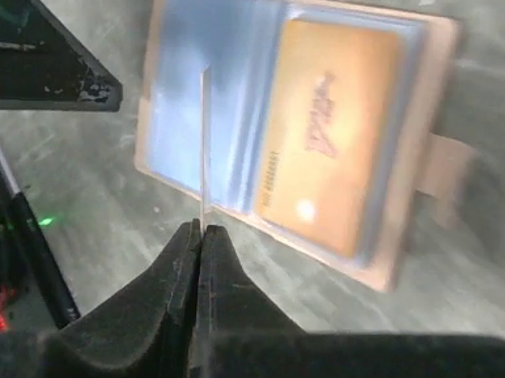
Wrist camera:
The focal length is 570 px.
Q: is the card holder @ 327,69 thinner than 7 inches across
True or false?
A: True.
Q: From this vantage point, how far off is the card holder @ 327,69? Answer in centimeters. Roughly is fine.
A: 22 centimeters.
